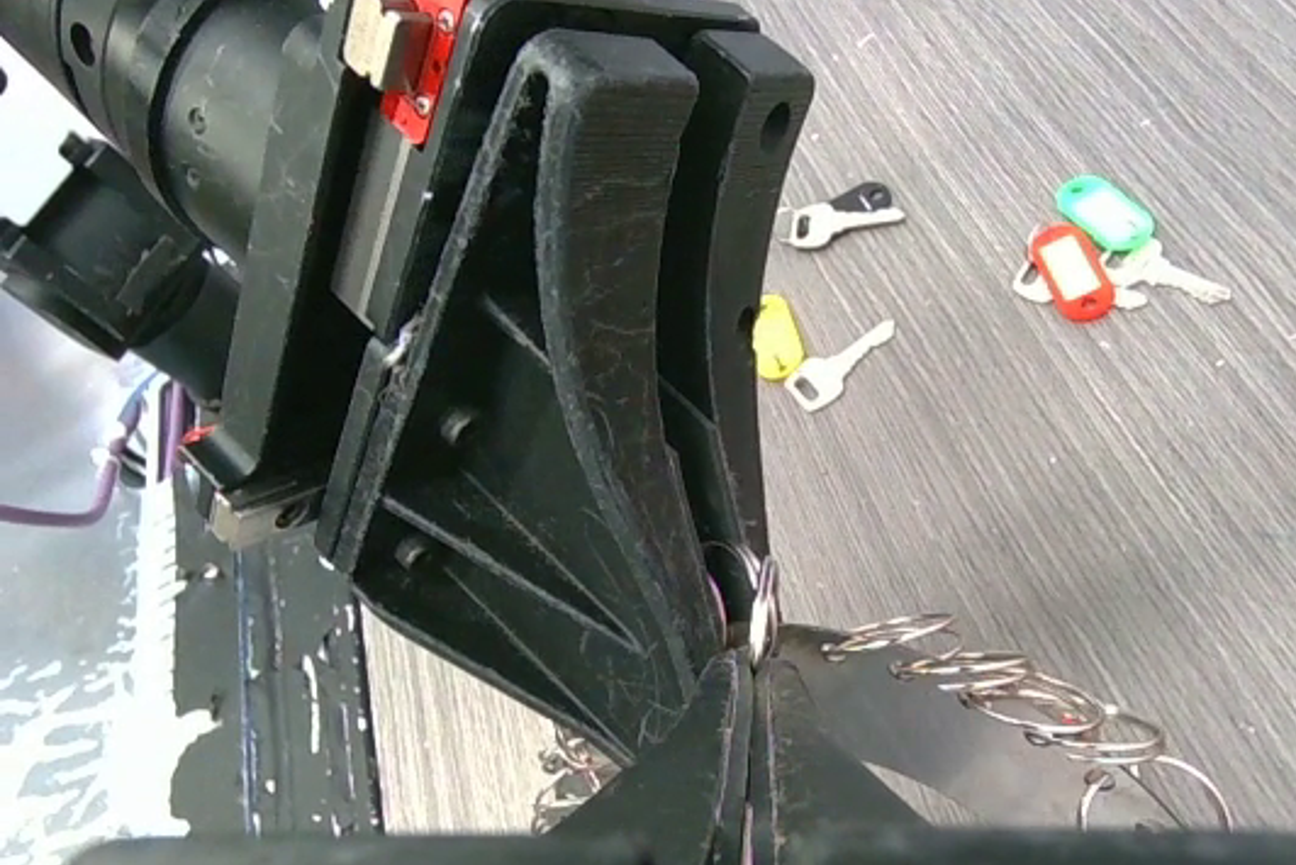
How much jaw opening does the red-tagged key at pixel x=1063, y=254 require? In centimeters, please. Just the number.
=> 2.4
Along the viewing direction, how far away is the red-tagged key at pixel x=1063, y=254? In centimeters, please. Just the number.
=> 39.0
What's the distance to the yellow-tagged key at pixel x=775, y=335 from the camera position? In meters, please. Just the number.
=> 0.424
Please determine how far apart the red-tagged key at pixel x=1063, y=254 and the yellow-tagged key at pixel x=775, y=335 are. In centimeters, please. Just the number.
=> 12.5
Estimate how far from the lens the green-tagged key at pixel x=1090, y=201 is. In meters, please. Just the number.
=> 0.399
